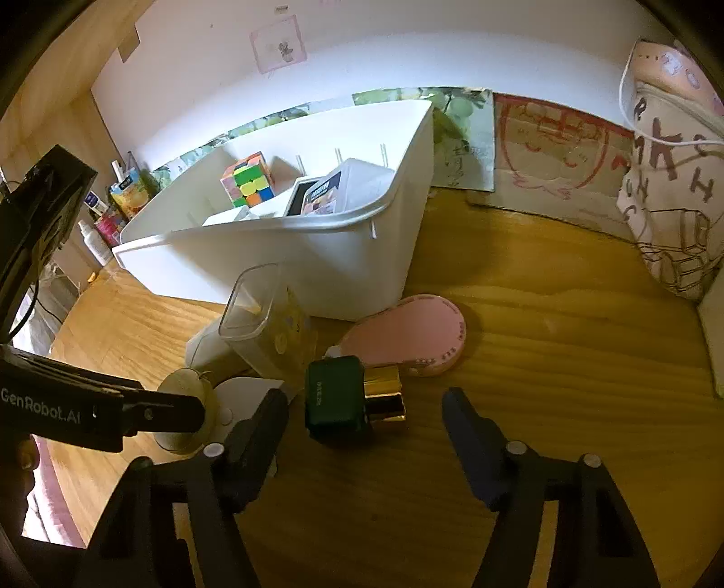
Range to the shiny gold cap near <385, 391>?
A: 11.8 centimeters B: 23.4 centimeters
A
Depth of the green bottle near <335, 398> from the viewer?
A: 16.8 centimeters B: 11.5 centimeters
B
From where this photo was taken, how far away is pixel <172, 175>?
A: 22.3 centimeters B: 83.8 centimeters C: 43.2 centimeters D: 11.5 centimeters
C
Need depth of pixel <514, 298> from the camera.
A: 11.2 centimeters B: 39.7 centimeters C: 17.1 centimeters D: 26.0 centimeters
C
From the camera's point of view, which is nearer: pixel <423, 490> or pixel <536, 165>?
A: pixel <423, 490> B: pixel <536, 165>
A
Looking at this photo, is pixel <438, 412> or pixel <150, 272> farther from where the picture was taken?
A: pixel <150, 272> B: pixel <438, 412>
A
